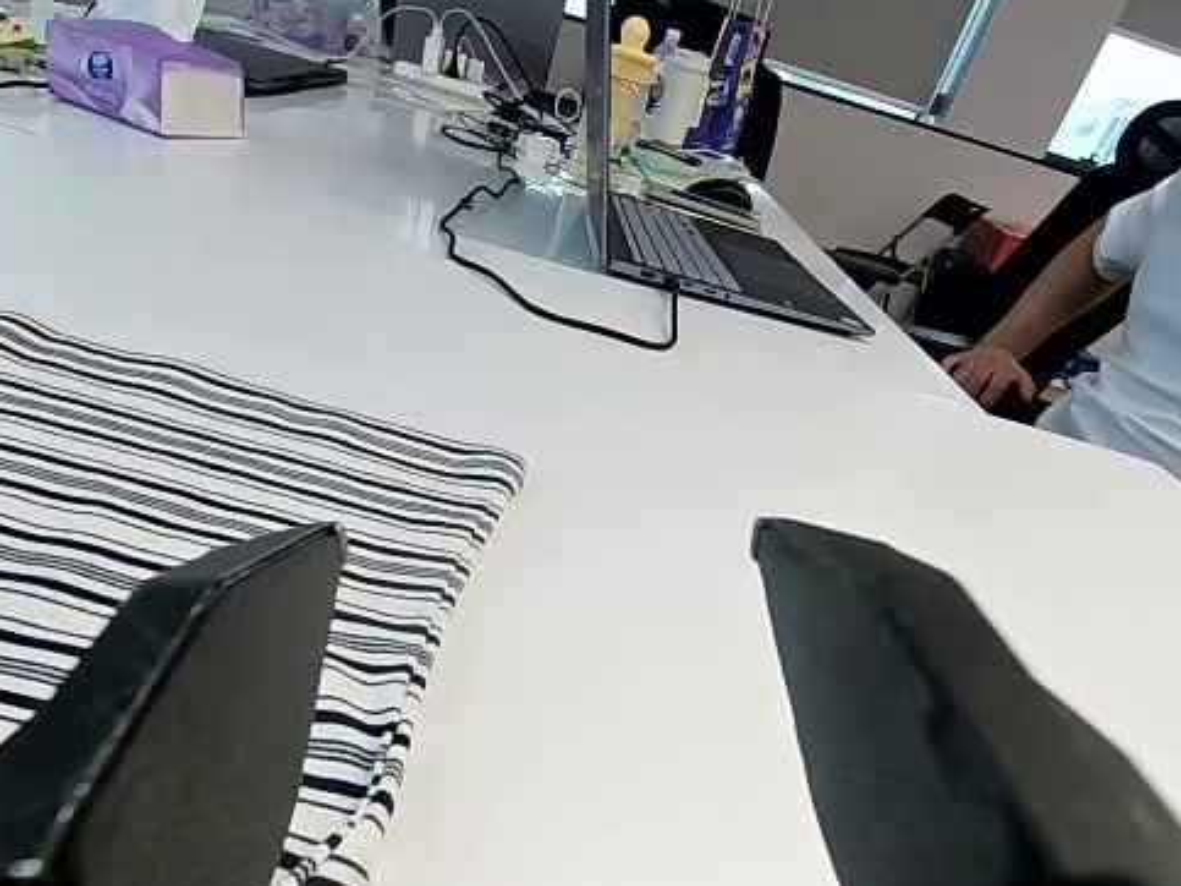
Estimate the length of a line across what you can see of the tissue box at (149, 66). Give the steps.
Real span ≈ 7.7 cm
Opposite edges: (128, 123), (162, 32)
Span in the image = sqrt((162 - 128)^2 + (123 - 32)^2) = 97 px
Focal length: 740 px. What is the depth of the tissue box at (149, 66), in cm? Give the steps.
Distance from the camera = focal length * real span / span in the image = 740 * 7.7 / 97 = 58.7 cm
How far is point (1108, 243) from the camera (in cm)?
98.1
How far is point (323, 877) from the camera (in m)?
0.159
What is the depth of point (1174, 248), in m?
0.937
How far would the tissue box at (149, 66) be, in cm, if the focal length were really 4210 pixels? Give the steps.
Distance from the camera = focal length * real span / span in the image = 4210 * 7.7 / 97 = 334.2 cm
